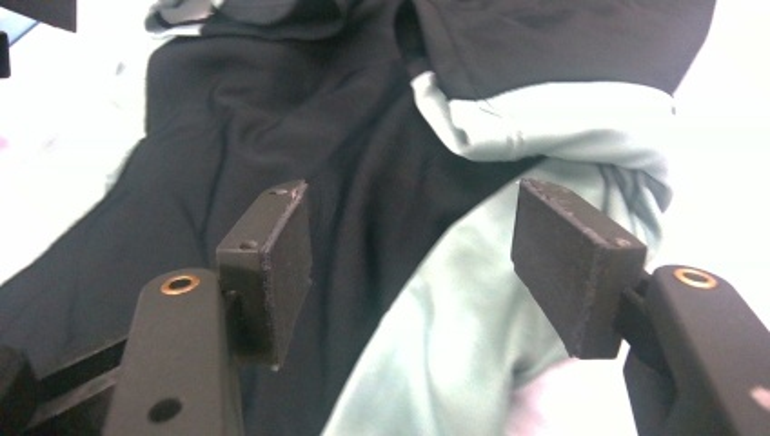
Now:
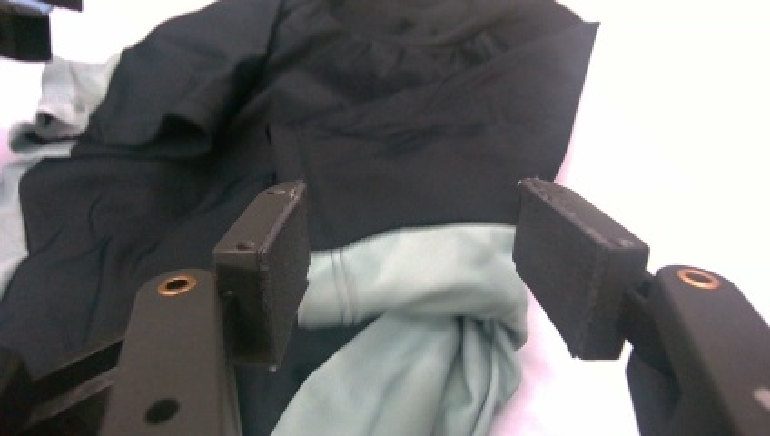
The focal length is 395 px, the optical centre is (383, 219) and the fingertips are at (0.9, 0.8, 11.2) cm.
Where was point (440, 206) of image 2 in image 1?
[586, 67]
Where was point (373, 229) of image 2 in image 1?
[520, 82]
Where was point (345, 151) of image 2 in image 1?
[485, 20]
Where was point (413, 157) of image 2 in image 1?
[551, 28]
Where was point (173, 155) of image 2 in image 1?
[300, 37]
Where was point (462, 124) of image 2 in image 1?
[592, 8]
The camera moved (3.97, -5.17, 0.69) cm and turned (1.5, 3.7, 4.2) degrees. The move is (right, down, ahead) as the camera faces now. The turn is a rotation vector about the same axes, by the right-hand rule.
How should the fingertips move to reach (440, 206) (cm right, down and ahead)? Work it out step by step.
In image 1: (586, 67)
Lens distortion: small
Corrected for the turn = (586, 67) rotated by (-1.5, -3.7, -4.2) degrees = (542, 70)
Shift in y = 70 - 206 = -136 px
Pixels from centre = 70 - 219 = -149 px
Depth = (focal length * move down - pixels from centre * move ahead) / shift = (395 * (-5.17) - (-149) * 0.69) / (-136) = (-2042.15 - (-102.81)) / (-136) = -1939.34 / (-136) = 14.3 cm
Right of the camera = (x - centre x) * depth / focal length = (440 - 383) * 14.3 / 395 = 2.1 cm
Down from the camera = (y - centre y) * depth / focal length = (206 - 219) * 14.3 / 395 = -0.5 cm
Offset = (right, down, depth) - fingertips = (2.1, -0.5, 14.3) - (0.9, 0.8, 11.2) = (1.2, -1.3, 3.1) cm
Would the fingertips close on that exact spot? no
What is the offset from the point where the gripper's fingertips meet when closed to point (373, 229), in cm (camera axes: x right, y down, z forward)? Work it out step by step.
In image 1: (520, 82)
Lens distortion: small
Corrected for the turn = (520, 82) rotated by (-1.5, -3.7, -4.2) degrees = (481, 88)
Shift in y = 88 - 229 = -141 px
Pixels from centre = 88 - 219 = -131 px
Depth = (focal length * move down - pixels from centre * move ahead) / shift = (395 * (-5.17) - (-131) * 0.69) / (-141) = (-2042.15 - (-90.39)) / (-141) = -1951.76 / (-141) = 13.8 cm
Right of the camera = (x - centre x) * depth / focal length = (373 - 383) * 13.8 / 395 = -0.3 cm
Down from the camera = (y - centre y) * depth / focal length = (229 - 219) * 13.8 / 395 = 0.3 cm
Offset = (right, down, depth) - fingertips = (-0.3, 0.3, 13.8) - (0.9, 0.8, 11.2) = (-1.2, -0.5, 2.6) cm
Would the fingertips close on that exact spot? no
